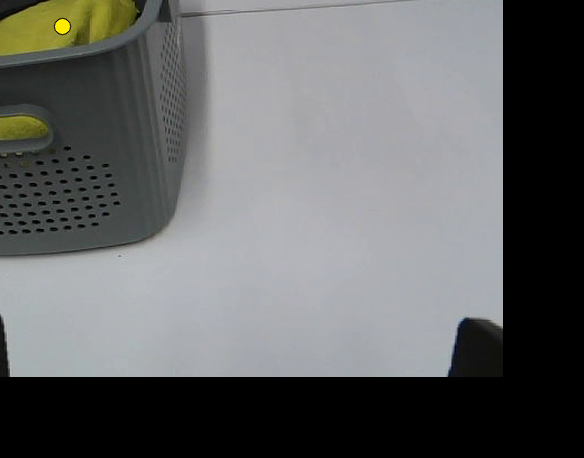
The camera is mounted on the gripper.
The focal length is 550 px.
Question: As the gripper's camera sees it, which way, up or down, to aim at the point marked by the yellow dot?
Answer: up

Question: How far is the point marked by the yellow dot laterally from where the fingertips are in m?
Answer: left 0.131

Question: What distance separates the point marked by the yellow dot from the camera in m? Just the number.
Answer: 0.445

